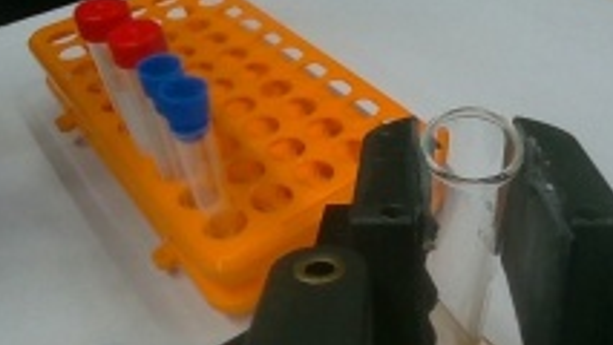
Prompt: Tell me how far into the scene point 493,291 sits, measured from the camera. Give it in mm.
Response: approx. 277mm

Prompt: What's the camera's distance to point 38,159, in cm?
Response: approx. 39.0cm

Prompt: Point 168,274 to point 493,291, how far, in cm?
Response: approx. 15.4cm

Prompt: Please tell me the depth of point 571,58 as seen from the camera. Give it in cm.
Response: approx. 39.7cm

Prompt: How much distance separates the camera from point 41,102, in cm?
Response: approx. 43.5cm

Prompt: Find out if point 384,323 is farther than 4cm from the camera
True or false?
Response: true

